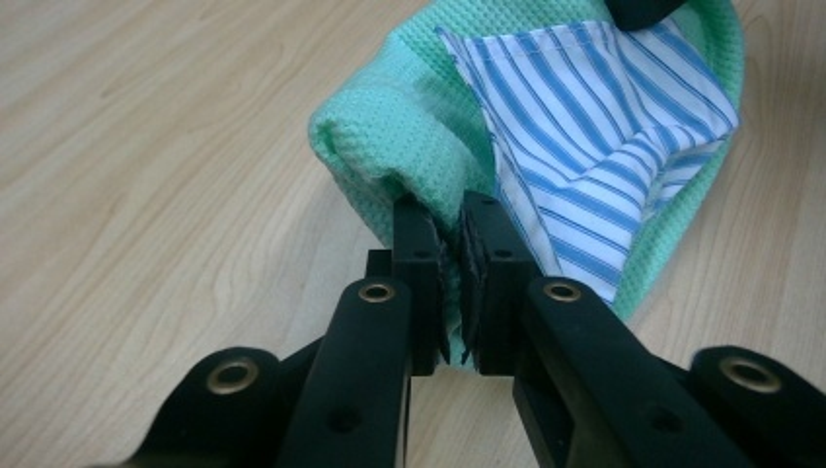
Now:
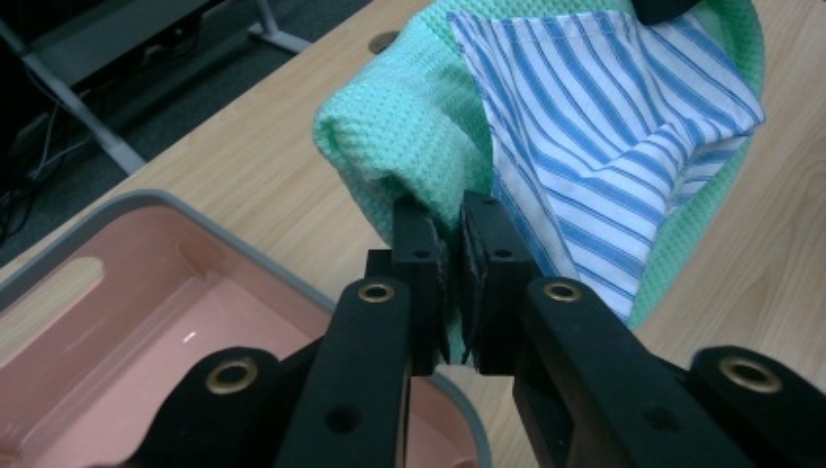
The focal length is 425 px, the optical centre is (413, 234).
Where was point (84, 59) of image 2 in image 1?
out of view
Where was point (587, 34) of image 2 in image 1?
moved
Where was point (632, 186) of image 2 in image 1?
moved
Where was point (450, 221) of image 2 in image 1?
moved
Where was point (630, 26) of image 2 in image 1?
moved
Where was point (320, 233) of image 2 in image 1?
out of view
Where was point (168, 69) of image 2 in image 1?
out of view
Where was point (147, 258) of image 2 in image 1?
out of view
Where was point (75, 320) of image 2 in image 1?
out of view
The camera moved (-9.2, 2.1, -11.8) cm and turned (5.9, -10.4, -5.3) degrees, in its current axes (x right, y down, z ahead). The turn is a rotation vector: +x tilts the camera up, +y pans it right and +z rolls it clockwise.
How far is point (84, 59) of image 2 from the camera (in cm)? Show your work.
Match in image 1: out of view, so can't triangulate
Depth ≈ 132.6 cm
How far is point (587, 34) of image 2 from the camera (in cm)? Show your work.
Match in image 1: it moved, so can't triangulate
Depth ≈ 13.6 cm
